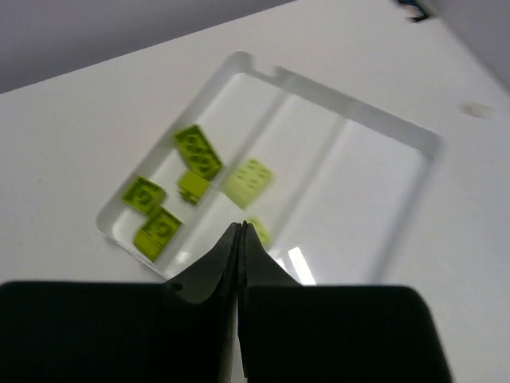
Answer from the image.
Operator: Drawing a vertical line through the lime brick located at (x=250, y=179), how many of the lime green lego located at (x=162, y=225) and the lime brick located at (x=250, y=179) lie strictly to its left in the picture: none or one?
Robot: one
Operator: If this photo were rotated 90 degrees counterclockwise, would the lime green lego located at (x=162, y=225) be above or below the lime brick located at (x=250, y=179)?
Robot: below
